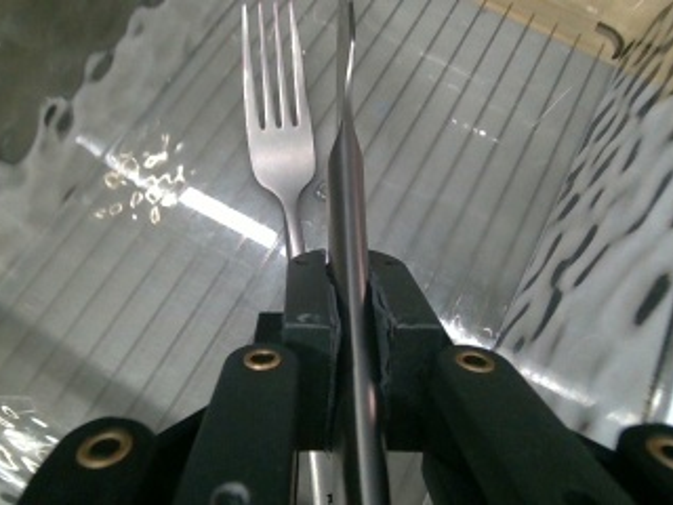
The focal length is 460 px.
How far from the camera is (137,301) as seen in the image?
14.4 cm

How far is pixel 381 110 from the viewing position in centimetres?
17.6

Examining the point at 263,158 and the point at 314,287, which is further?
the point at 263,158

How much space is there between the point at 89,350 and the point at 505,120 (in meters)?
0.170

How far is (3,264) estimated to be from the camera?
0.137 m

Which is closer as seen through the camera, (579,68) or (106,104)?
(106,104)

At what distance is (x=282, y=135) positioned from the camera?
0.549 feet

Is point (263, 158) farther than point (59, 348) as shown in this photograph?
Yes

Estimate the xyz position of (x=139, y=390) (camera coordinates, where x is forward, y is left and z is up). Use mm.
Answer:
(137, 61, -43)

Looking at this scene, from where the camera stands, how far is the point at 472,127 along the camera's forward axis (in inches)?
7.03

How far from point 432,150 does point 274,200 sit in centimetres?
6.2

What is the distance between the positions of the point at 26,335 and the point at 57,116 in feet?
0.228

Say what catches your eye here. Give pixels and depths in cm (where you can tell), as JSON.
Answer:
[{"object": "fork", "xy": [278, 135], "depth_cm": 16.7}, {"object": "knife", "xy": [348, 179]}]

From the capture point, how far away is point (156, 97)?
16.6cm

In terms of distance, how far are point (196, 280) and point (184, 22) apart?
95 mm

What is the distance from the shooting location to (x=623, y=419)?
8.4 cm

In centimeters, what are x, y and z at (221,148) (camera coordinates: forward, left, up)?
(16.4, 4.2, 3.8)

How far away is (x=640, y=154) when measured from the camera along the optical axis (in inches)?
5.22
